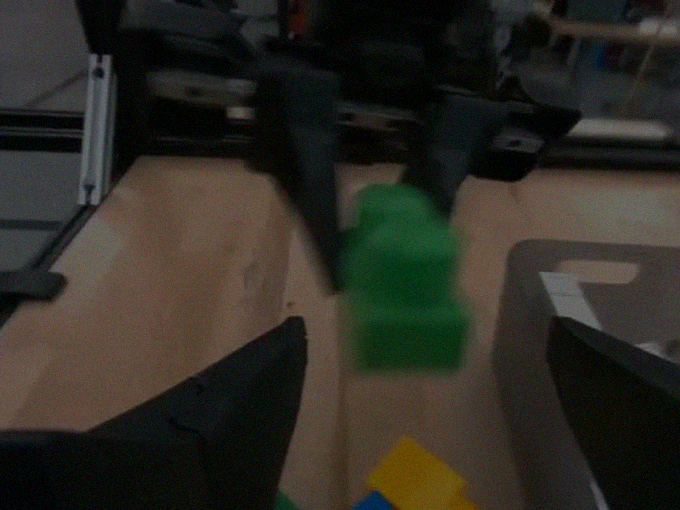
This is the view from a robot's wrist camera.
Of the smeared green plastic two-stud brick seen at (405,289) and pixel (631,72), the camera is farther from pixel (631,72).
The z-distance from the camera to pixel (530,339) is 24.1 cm.
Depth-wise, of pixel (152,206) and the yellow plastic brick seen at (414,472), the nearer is the yellow plastic brick seen at (414,472).
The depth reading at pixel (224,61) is 18.1 cm.
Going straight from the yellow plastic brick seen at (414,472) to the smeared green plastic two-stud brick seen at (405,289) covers 13.6 cm.
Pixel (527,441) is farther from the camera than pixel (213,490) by 18.1 cm.
